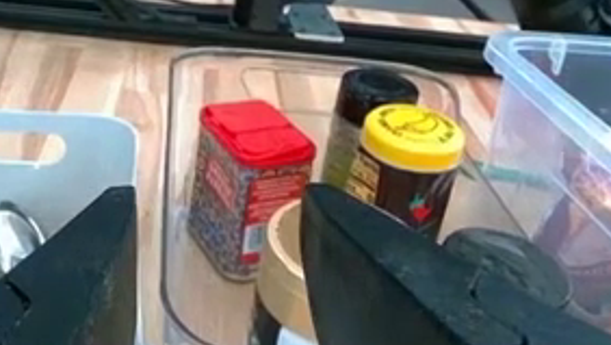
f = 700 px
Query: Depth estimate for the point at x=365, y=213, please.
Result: Roughly 10.1 cm.
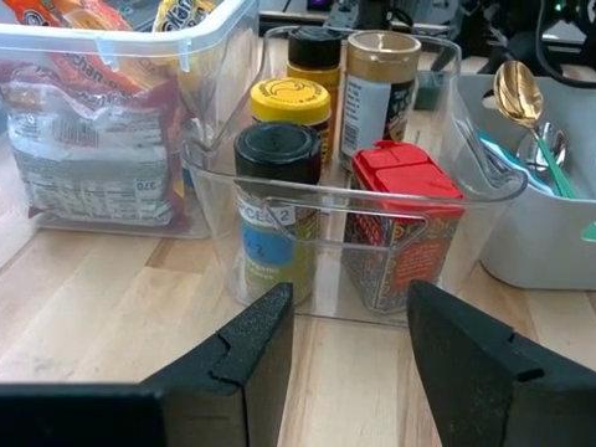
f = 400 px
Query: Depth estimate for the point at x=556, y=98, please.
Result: Roughly 36.7 cm.
